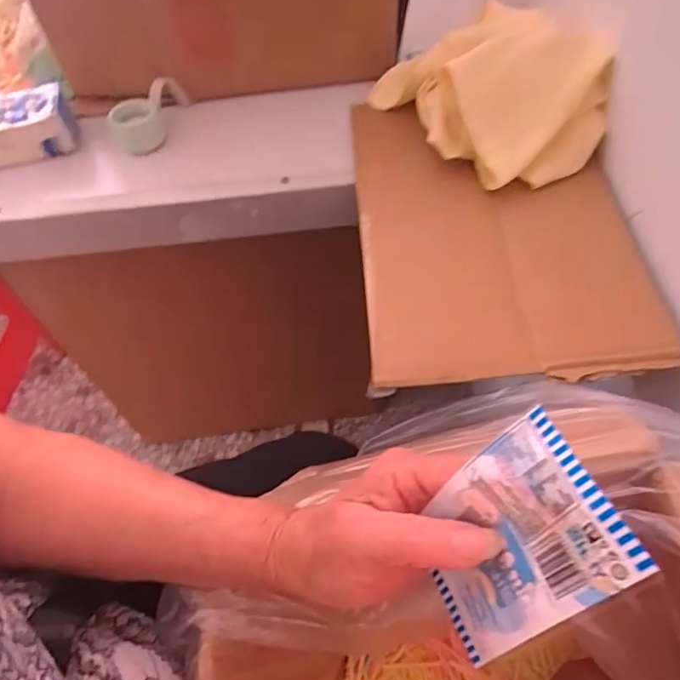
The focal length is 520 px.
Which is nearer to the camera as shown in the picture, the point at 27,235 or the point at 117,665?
the point at 117,665

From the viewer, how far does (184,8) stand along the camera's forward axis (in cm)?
51.3

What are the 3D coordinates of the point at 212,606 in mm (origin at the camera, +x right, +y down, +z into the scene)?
(-73, 154, 295)

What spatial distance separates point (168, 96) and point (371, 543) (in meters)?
0.577

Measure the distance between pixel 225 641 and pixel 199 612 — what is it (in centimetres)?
2.2

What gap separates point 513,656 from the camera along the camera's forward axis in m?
0.396

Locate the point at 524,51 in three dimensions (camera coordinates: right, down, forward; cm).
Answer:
(16.8, -26.0, 47.8)

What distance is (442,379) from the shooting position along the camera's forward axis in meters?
0.391

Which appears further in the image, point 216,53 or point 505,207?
point 216,53

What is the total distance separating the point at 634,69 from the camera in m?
0.464

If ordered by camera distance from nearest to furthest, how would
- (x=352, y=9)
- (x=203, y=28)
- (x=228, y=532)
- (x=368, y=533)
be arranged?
(x=368, y=533) < (x=228, y=532) < (x=352, y=9) < (x=203, y=28)

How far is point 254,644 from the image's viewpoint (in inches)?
11.60

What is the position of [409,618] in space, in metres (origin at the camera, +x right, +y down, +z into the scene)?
(0.043, 0.169, 0.305)

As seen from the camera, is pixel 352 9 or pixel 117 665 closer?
pixel 117 665

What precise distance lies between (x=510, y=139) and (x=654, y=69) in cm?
13.7

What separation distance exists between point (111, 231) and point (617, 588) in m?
0.554

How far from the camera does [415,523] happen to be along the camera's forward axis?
21.4 centimetres

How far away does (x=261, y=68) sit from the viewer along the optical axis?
582mm

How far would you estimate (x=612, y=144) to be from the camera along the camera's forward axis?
47.4 cm

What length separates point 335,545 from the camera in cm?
21.9

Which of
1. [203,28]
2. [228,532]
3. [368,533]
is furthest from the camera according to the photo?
[203,28]

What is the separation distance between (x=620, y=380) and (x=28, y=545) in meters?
0.398

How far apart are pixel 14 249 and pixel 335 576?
521 millimetres
